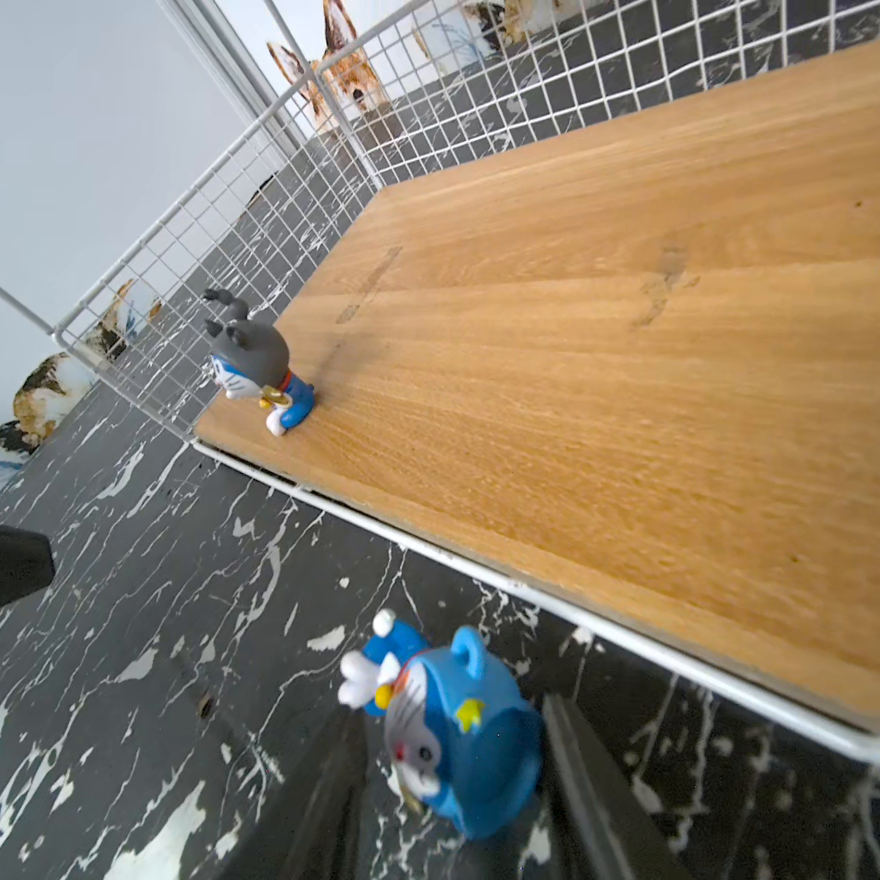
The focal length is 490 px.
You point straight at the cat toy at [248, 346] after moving 3.0 in left and 1.5 in up.
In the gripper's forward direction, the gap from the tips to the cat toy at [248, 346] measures 4.3 in.
